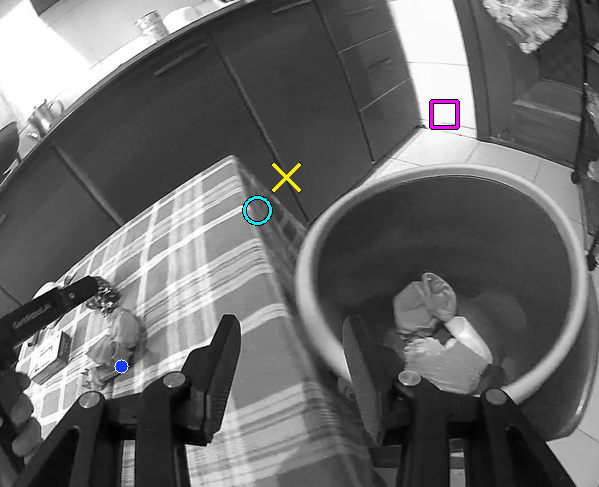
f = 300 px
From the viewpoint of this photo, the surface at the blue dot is 22.3 cm away.
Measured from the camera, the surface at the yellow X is 93.1 cm away.
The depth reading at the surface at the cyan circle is 36.8 cm.
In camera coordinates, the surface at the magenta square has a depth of 114.6 cm.
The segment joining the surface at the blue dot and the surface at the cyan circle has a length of 24.2 cm.
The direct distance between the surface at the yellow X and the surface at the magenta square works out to 82.6 cm.
